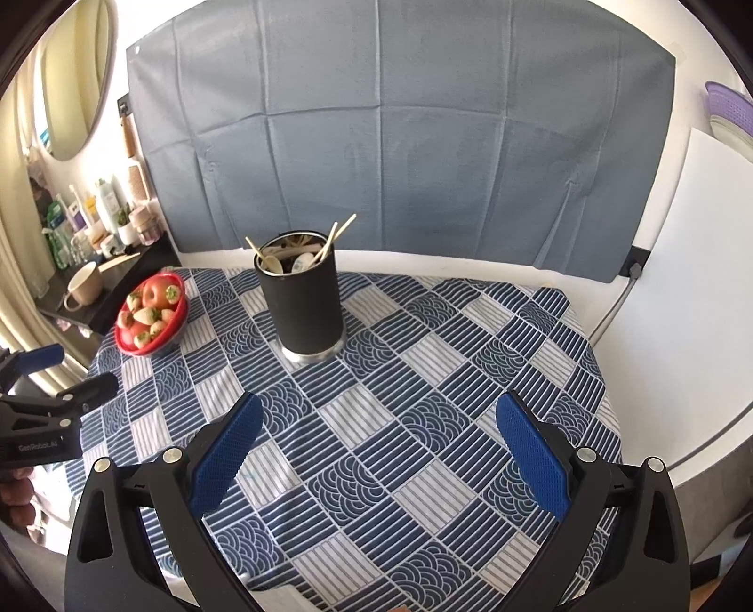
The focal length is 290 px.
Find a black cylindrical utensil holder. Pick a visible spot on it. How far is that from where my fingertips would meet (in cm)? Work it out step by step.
Where the fingertips would meet: at (377, 393), depth ≈ 12.9 cm
Black cylindrical utensil holder: at (301, 300), depth ≈ 34.8 cm
Forward = object depth − fingertip depth = 34.8 − 12.9 = 21.9 cm
Right of the fingertips ≈ -9.1 cm
Down from the fingertips ≈ -5.2 cm
Distance = √(forward² + right² + down²) = √(21.9² + (-9.1)² + (-5.2)²) = 24.3 cm
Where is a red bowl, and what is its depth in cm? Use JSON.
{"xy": [176, 324], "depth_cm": 40.0}
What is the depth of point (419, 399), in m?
0.383
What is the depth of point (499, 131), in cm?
38.3
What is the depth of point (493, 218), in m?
0.507
